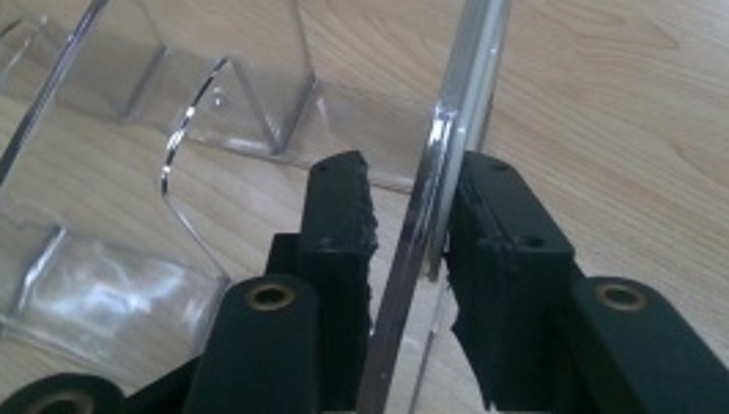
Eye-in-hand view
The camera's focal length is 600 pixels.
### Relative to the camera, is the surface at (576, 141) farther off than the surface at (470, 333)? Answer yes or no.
Yes.

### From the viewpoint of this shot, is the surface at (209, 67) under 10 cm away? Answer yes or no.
No.

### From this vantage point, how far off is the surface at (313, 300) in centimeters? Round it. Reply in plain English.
7 cm or so.

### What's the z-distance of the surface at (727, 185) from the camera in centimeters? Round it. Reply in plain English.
I'd estimate 23 cm.

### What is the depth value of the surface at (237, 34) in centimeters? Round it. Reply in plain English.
About 29 cm.

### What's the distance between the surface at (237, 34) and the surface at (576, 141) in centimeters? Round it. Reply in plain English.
Just about 17 cm.

